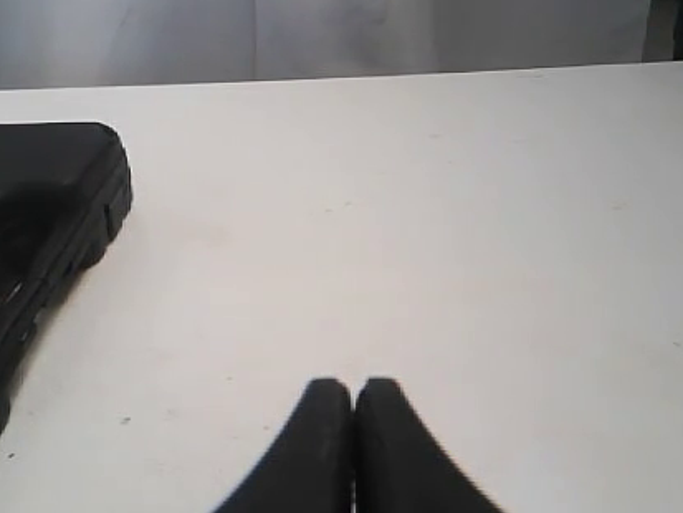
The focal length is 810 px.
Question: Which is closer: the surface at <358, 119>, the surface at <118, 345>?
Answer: surface at <118, 345>

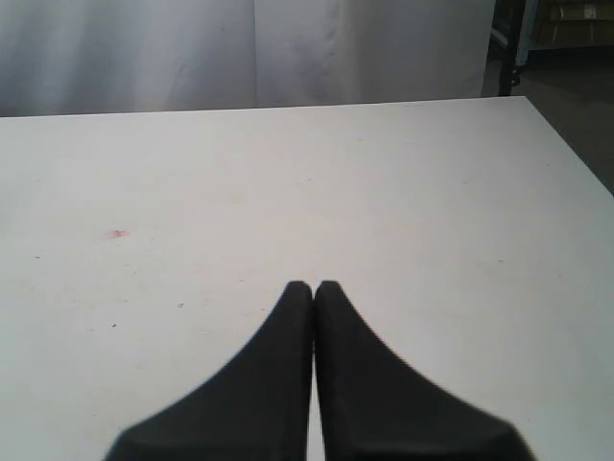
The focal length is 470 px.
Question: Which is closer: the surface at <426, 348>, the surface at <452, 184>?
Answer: surface at <426, 348>

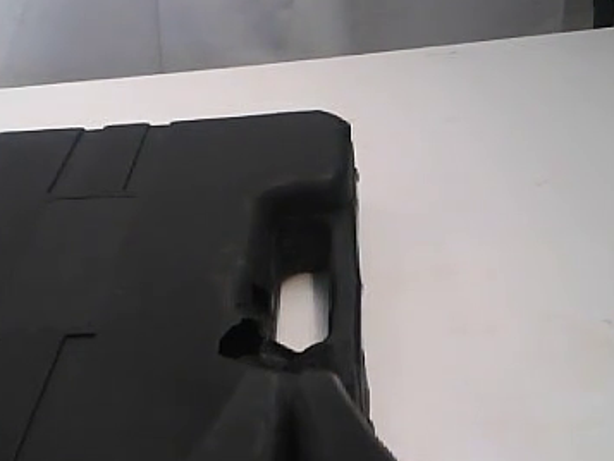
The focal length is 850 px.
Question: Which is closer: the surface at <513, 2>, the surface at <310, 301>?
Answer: surface at <310, 301>

